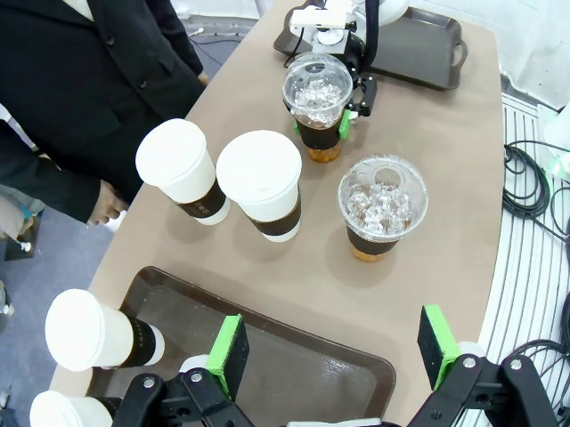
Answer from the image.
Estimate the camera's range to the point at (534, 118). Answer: About 65 centimeters
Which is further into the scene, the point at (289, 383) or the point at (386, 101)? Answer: The point at (386, 101)
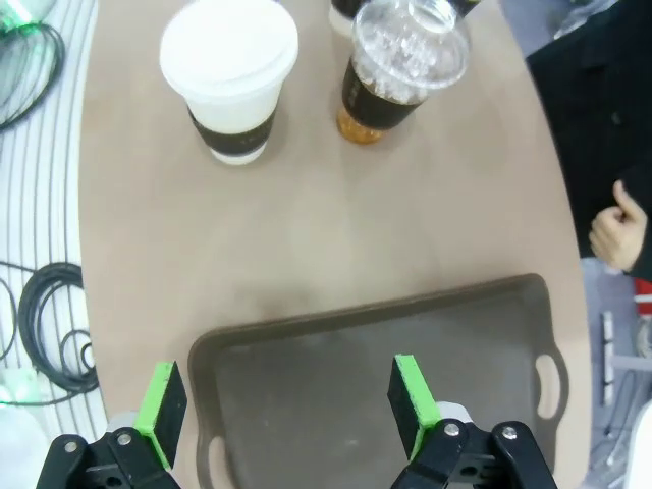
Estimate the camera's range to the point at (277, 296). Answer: About 35 centimeters
